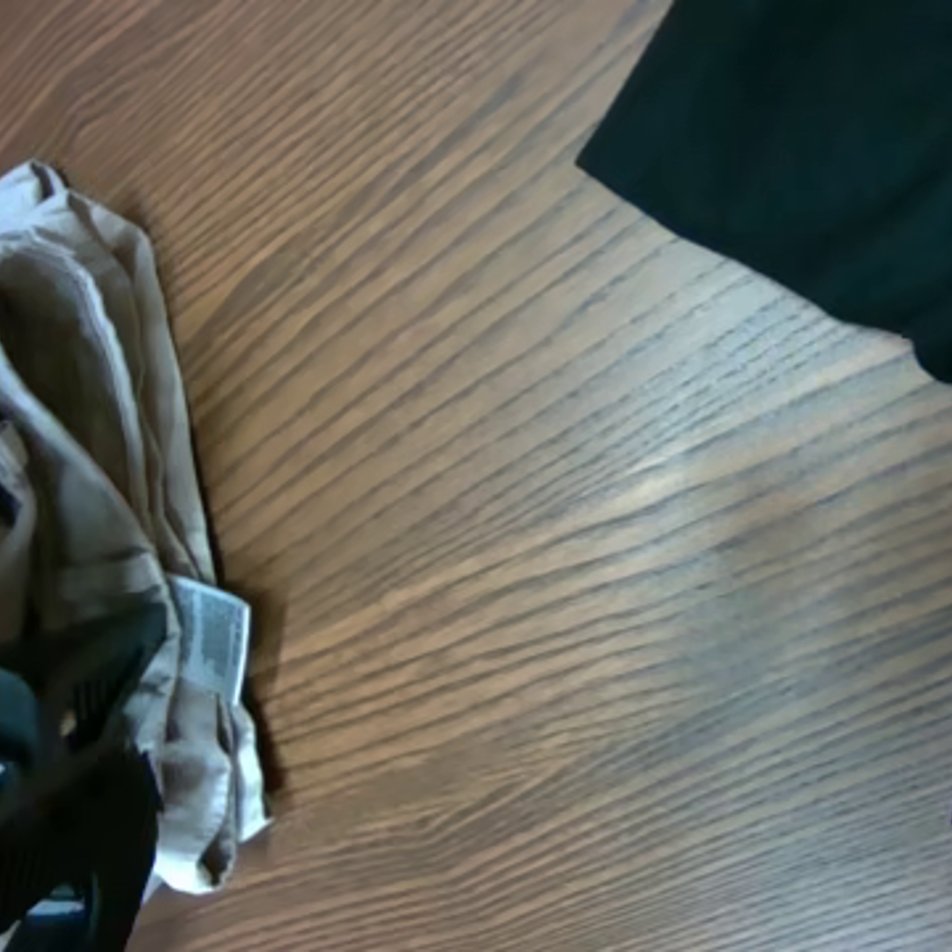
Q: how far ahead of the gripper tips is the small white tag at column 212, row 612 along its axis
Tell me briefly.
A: Estimated 7.0 inches.
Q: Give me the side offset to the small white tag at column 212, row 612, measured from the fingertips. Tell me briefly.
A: Probably 4.8 inches to the left.
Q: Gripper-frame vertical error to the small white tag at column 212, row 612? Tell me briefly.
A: It's 3.8 inches down.
